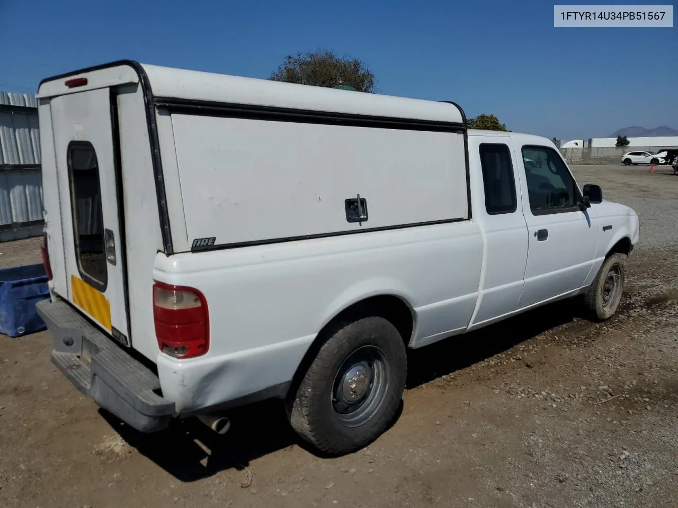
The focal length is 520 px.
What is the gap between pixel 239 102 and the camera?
2666 mm

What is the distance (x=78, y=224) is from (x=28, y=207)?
23.6 feet

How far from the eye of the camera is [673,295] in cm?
685

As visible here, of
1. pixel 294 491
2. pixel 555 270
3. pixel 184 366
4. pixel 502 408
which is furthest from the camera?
pixel 555 270

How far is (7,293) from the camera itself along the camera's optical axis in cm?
500

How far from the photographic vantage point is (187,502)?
9.43 feet

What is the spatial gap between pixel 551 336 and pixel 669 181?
26766 millimetres

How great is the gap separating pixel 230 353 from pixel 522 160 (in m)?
3.08

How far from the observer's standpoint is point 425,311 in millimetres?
3615

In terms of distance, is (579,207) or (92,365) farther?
(579,207)

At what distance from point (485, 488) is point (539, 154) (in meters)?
3.00

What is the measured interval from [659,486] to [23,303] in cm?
554

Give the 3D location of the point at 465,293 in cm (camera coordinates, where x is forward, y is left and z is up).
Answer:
(387, -94, -29)

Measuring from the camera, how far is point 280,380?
113 inches

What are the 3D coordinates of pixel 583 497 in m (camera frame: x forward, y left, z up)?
(3.01, -1.42, -1.42)

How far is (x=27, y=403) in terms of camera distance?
391cm

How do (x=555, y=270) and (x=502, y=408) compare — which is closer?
(x=502, y=408)

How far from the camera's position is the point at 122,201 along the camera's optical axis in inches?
108

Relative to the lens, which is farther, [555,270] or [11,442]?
[555,270]

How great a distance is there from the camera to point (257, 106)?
108 inches

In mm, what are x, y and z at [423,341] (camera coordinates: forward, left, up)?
(3775, -616, -635)

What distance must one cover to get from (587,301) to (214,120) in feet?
15.7

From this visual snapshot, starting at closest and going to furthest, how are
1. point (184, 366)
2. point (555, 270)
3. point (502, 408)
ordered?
point (184, 366) < point (502, 408) < point (555, 270)
